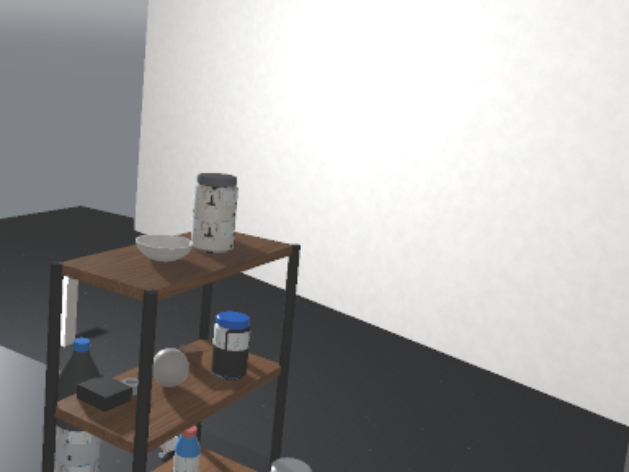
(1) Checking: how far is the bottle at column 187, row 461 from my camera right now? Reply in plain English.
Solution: That's 1.43 metres.
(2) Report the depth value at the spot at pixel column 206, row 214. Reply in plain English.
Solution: The spot at pixel column 206, row 214 sits about 1.30 metres away.
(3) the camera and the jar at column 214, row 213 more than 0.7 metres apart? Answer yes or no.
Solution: Yes
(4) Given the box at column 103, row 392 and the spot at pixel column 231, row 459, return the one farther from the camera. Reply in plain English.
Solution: The spot at pixel column 231, row 459, I'd say.
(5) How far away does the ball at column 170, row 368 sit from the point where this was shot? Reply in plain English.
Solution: I'd say 1.29 metres.
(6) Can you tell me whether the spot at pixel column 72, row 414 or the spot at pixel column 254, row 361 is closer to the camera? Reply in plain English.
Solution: That's the spot at pixel column 72, row 414.
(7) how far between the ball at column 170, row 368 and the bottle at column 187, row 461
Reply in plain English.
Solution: Just about 0.24 metres.
